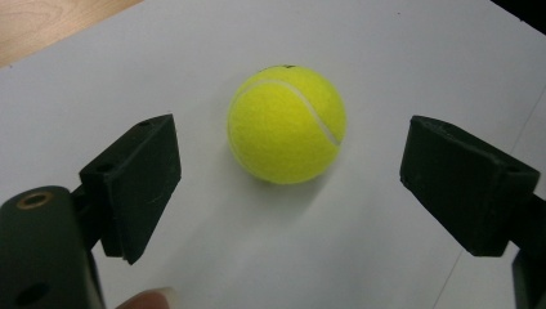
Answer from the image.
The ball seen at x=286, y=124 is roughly 2.4 inches across.
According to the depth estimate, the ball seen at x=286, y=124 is 5.2 inches from the camera.
